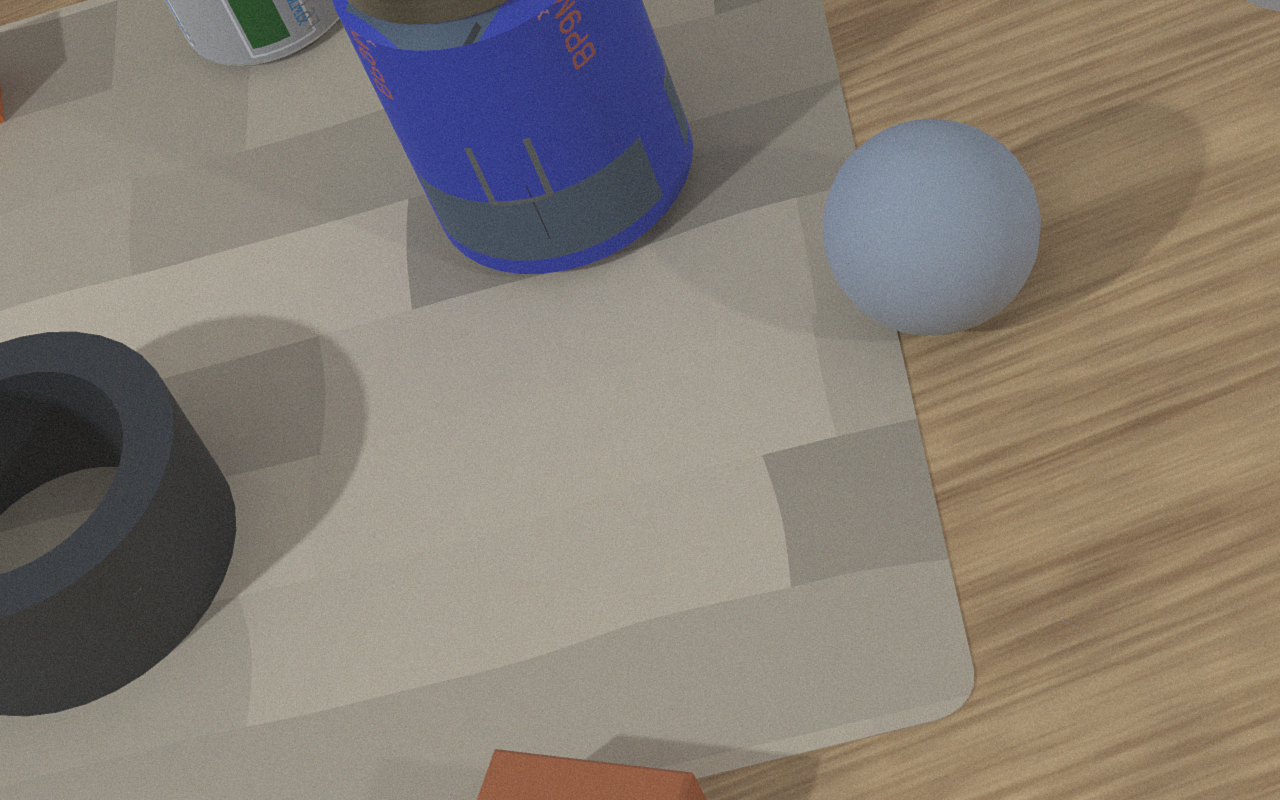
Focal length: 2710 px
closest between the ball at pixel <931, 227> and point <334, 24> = The ball at pixel <931, 227>
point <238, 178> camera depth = 92.1 cm
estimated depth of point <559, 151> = 80.5 cm
